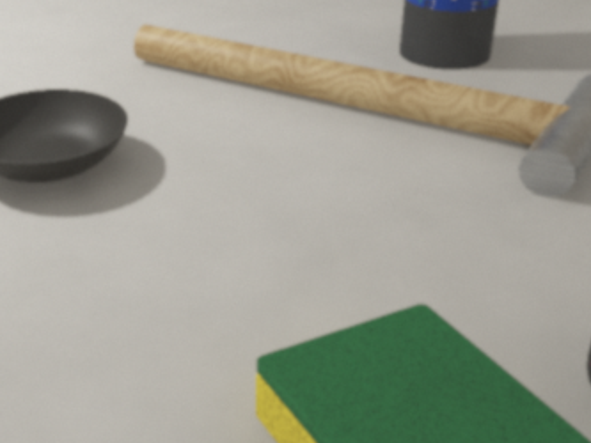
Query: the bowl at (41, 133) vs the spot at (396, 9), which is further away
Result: the spot at (396, 9)
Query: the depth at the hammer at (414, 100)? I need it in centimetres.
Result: 55.6 cm
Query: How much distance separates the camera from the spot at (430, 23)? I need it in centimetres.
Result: 62.8 cm
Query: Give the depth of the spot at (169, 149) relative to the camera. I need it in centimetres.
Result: 53.2 cm
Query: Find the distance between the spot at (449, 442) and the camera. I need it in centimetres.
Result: 30.8 cm
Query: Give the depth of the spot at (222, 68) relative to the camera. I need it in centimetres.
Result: 60.5 cm
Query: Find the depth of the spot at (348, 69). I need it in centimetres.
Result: 57.4 cm
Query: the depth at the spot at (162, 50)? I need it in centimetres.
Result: 62.1 cm
